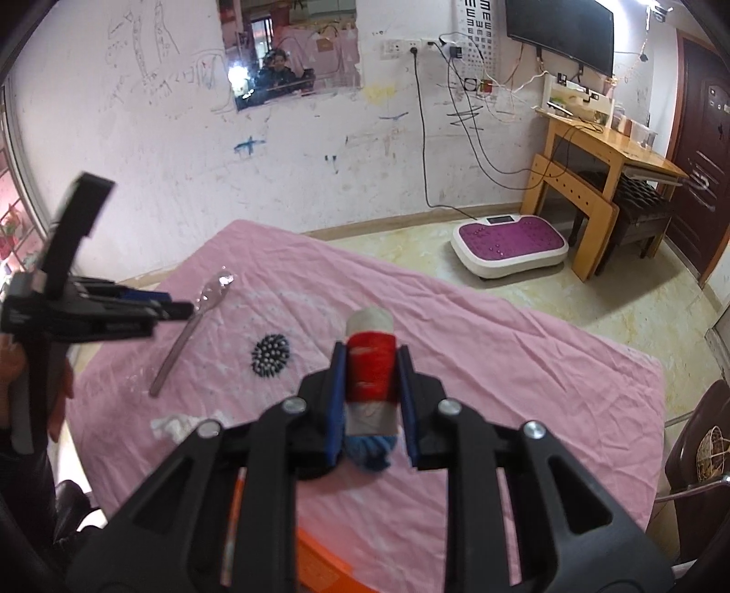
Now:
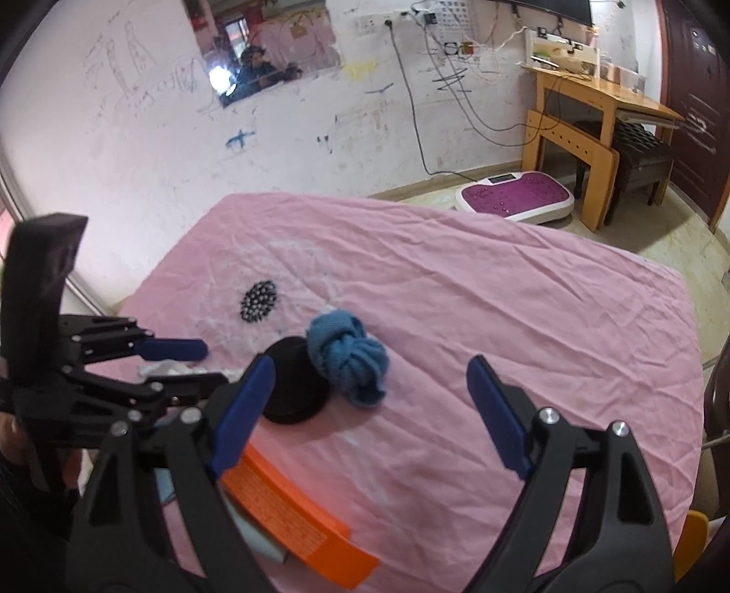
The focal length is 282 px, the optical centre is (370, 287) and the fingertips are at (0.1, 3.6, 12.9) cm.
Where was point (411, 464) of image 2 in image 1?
[407, 520]
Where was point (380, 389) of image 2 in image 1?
[387, 461]
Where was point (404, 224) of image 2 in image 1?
[415, 297]
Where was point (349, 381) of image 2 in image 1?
[363, 455]
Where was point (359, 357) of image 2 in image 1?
[375, 439]
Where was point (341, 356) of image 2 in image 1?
[360, 437]
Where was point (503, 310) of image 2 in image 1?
[498, 397]
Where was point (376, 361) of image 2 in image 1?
[388, 441]
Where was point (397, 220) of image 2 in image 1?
[409, 291]
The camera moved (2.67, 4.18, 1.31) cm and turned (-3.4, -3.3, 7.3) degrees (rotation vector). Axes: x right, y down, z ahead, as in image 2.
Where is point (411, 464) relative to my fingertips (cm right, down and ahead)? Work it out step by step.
In image 1: (407, 520)
Lens distortion: too large to triangulate
Estimated depth ≈ 12.0 cm
Right of the camera ≈ 2.1 cm
Down from the camera ≈ 8.8 cm
From the fingertips = (right, down, depth) − fingertips = (2.1, 8.8, 12.0) − (0.1, 3.6, 12.9) = (2.0, 5.2, -0.9) cm
Between the fingers? no
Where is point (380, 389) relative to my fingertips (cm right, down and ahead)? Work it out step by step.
In image 1: (387, 461)
Lens distortion: too large to triangulate
Estimated depth ≈ 13.9 cm
Right of the camera ≈ 0.5 cm
Down from the camera ≈ 5.2 cm
From the fingertips = (right, down, depth) − fingertips = (0.5, 5.2, 13.9) − (0.1, 3.6, 12.9) = (0.4, 1.6, 1.0) cm
Between the fingers? maybe
